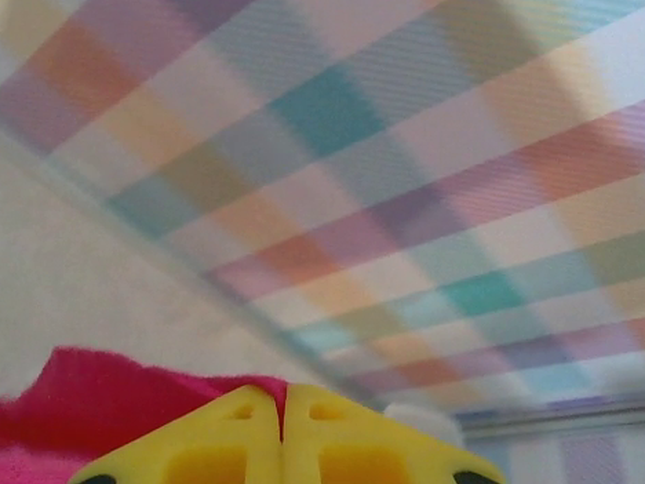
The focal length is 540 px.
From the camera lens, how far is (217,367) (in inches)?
28.09

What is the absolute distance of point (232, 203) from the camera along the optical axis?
25.21 inches

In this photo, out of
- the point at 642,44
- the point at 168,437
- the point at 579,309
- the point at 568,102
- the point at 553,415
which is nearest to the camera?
the point at 168,437

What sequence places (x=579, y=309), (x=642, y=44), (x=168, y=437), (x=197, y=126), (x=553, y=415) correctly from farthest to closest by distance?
(x=553, y=415), (x=579, y=309), (x=197, y=126), (x=642, y=44), (x=168, y=437)

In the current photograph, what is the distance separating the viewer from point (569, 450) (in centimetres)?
96.4

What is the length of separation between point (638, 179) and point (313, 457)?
1.920ft

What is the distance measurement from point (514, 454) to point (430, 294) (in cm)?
44.6

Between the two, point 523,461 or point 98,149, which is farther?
point 523,461

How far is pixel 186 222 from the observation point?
676 millimetres

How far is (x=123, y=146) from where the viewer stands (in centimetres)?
58.3

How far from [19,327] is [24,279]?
0.161 feet

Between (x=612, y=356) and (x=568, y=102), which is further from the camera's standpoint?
(x=612, y=356)

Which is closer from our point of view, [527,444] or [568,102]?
[568,102]

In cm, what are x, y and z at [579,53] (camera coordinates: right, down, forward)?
(21.2, -15.6, 45.4)

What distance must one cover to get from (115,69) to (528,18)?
374mm

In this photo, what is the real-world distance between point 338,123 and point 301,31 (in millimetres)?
105

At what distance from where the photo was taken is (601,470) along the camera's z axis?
92.1 cm

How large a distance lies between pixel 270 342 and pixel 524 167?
17.52 inches

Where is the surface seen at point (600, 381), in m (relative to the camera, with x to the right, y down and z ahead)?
(0.430, 0.215, 0.888)

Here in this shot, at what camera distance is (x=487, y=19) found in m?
0.44

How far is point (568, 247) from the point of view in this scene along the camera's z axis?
2.120 ft

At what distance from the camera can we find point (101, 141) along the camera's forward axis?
1.903 feet

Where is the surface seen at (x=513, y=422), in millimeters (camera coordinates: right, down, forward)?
(337, 320, 1009)
